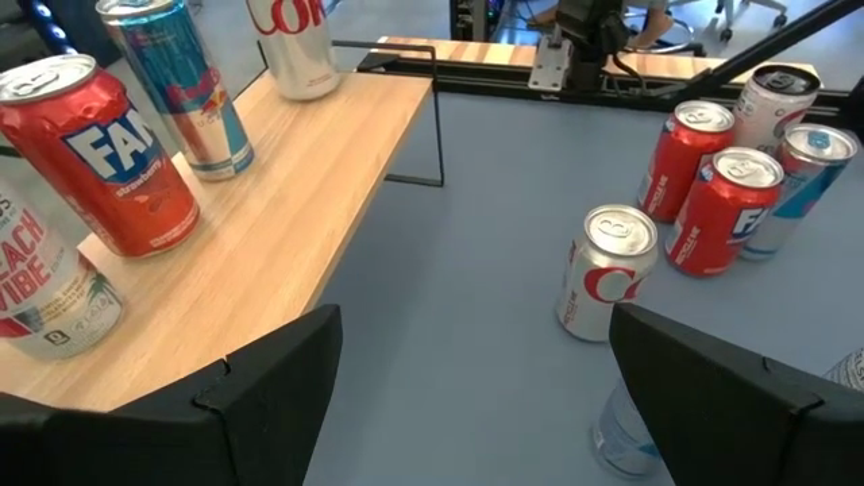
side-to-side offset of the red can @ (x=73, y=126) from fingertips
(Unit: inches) Left: 8.4 in
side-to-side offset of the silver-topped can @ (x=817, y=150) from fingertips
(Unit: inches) Right: 12.7 in
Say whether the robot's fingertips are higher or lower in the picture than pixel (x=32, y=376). Higher
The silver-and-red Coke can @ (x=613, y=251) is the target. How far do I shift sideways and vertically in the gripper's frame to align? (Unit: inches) Right: 4.9 in, down: 2.4 in
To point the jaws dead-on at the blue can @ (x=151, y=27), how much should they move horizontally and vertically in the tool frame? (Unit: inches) Left: 7.5 in, up: 3.6 in
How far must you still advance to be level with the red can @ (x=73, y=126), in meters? About 0.152 m
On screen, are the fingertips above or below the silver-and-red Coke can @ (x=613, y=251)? Below
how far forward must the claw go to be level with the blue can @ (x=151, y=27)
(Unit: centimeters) About 20.7 cm
